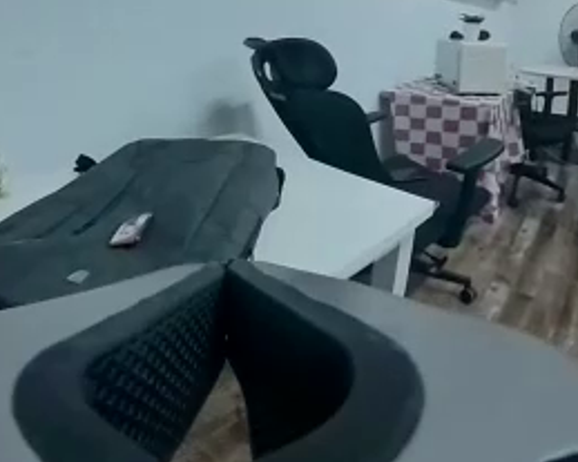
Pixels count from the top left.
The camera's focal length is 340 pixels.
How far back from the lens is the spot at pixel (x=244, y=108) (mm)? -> 1162 millimeters
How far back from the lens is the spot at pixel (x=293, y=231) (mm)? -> 520 millimeters
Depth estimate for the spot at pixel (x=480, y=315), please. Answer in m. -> 1.360 meters
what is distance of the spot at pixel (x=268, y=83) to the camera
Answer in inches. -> 34.5 inches
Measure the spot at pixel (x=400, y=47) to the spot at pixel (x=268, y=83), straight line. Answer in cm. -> 131.4 centimeters
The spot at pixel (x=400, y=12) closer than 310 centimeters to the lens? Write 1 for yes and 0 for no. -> 1
